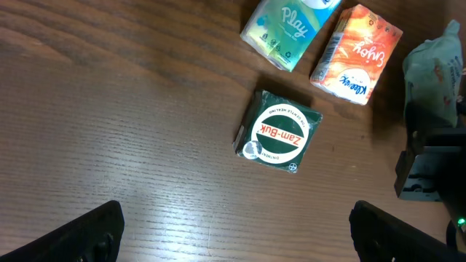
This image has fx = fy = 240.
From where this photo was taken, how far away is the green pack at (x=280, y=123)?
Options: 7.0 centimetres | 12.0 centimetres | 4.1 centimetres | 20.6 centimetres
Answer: 20.6 centimetres
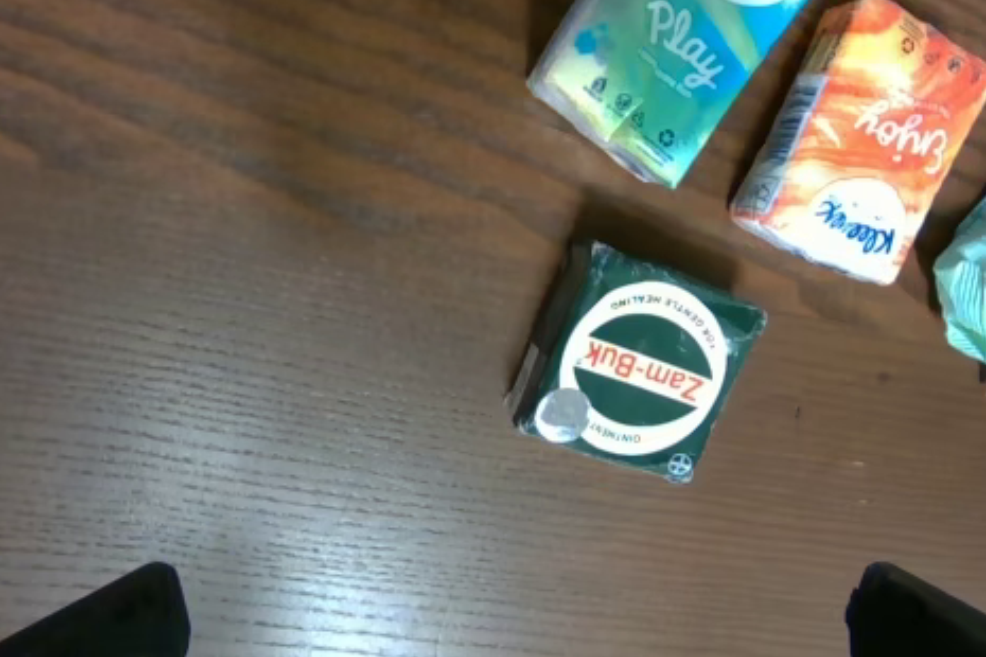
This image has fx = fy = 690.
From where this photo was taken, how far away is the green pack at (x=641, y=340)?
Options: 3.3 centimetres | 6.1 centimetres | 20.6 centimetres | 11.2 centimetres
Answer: 20.6 centimetres
